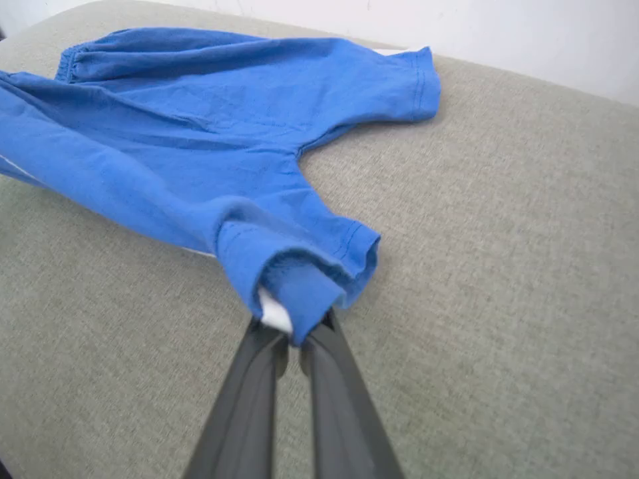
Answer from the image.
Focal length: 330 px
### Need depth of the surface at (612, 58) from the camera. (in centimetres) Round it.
38 cm

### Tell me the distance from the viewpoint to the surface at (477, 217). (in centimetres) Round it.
21 cm

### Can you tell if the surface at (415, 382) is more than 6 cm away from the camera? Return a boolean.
true

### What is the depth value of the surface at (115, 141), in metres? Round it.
0.24 m

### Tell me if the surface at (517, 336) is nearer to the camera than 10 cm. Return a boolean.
false

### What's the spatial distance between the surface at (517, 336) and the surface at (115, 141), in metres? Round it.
0.29 m

